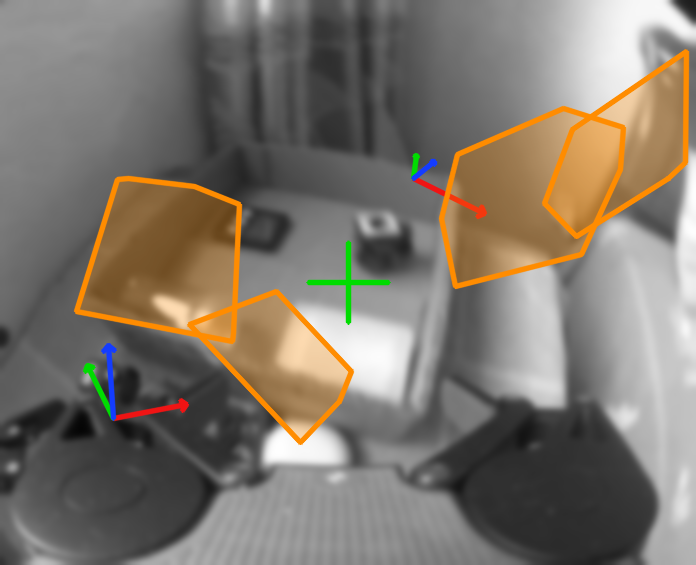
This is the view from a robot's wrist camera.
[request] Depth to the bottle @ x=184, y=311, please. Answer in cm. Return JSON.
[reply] {"answer_cm": 20.5}
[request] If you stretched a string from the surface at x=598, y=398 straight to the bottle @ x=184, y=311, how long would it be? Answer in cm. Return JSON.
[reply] {"answer_cm": 75.8}
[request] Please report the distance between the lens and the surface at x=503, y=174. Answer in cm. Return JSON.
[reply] {"answer_cm": 94.3}
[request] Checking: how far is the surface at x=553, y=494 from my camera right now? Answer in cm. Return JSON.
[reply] {"answer_cm": 4.0}
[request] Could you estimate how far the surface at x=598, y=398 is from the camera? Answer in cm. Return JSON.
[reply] {"answer_cm": 52.4}
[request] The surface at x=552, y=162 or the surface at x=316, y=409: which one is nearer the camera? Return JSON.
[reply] {"answer": "surface at x=316, y=409"}
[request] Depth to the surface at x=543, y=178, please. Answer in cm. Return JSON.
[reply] {"answer_cm": 89.7}
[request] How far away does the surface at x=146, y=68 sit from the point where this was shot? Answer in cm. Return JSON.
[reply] {"answer_cm": 32.2}
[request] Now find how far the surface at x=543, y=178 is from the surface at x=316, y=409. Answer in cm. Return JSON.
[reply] {"answer_cm": 104.9}
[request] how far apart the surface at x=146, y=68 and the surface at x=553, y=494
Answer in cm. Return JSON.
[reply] {"answer_cm": 53.8}
